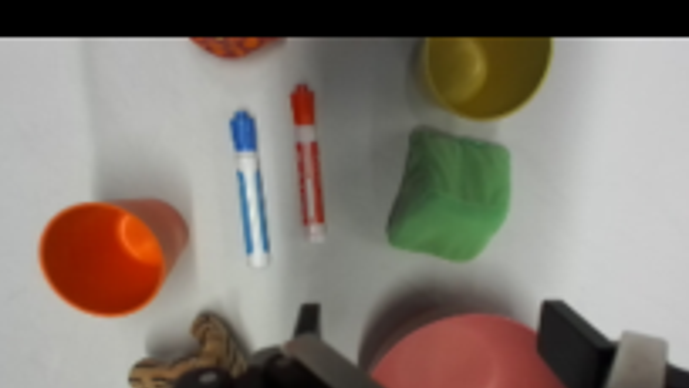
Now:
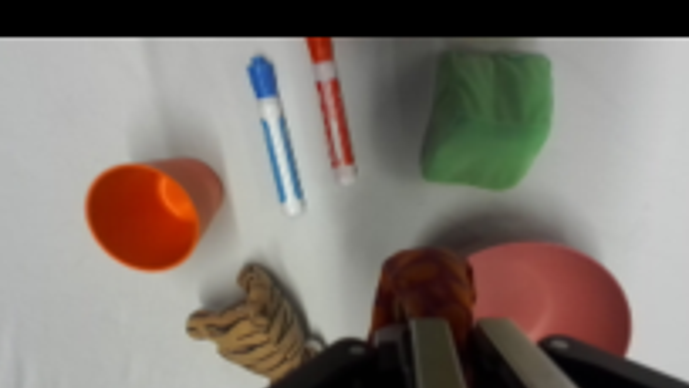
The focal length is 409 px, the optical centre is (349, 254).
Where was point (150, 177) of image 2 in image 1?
[111, 216]
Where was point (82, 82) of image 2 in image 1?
[52, 112]
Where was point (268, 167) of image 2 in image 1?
[238, 217]
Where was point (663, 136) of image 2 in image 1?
[600, 227]
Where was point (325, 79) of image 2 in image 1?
[305, 141]
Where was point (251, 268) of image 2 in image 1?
[207, 317]
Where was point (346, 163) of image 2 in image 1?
[316, 222]
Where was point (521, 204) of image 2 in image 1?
[477, 275]
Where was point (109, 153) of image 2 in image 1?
[69, 186]
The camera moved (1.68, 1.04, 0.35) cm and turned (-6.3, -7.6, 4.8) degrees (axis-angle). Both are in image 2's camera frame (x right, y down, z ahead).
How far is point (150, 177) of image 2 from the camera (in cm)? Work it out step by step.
Match in image 1: (111, 216)
Lens distortion: small
With the camera's turn undone = (111, 216) rotated by (6.3, 7.6, -4.8) degrees = (172, 191)
Disparity in x = 172 - 150 = 22 px
Pixels from centre = 172 - 349 = -177 px
Depth = (focal length * move right - pixels from centre * move ahead) / disparity = (409 * 1.68 - (-177) * 0.35) / 22 = (687.12 - (-61.95)) / 22 = 749.07 / 22 = 34.0 cm
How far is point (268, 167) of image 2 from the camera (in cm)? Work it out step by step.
Match in image 1: (238, 217)
Lens distortion: small
With the camera's turn undone = (238, 217) rotated by (6.3, 7.6, -4.8) degrees = (289, 180)
Disparity in x = 289 - 268 = 21 px
Pixels from centre = 289 - 349 = -60 px
Depth = (focal length * move right - pixels from centre * move ahead) / disparity = (409 * 1.68 - (-60) * 0.35) / 21 = (687.12 - (-21)) / 21 = 708.12 / 21 = 33.7 cm
